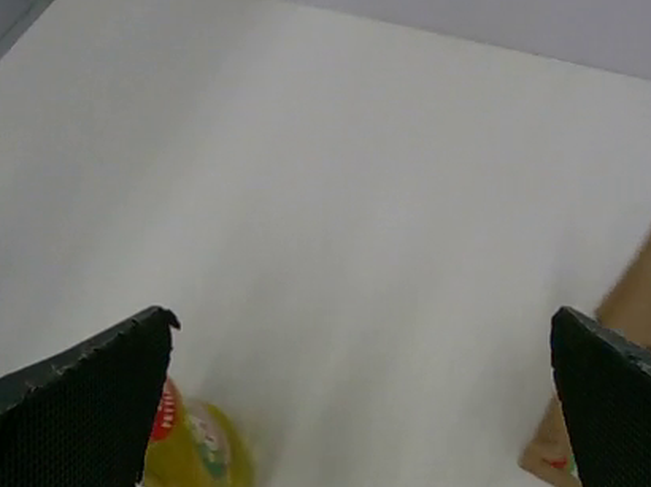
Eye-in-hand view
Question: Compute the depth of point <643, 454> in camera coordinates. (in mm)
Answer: Somewhere near 97 millimeters.

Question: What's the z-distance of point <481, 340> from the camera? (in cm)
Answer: Somewhere near 48.3 centimeters.

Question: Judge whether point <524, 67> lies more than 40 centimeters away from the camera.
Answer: Yes.

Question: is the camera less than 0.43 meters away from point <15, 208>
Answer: No.

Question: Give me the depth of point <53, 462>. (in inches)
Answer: Around 3.9 inches.

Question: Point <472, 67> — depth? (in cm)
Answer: It's about 62.7 centimeters away.

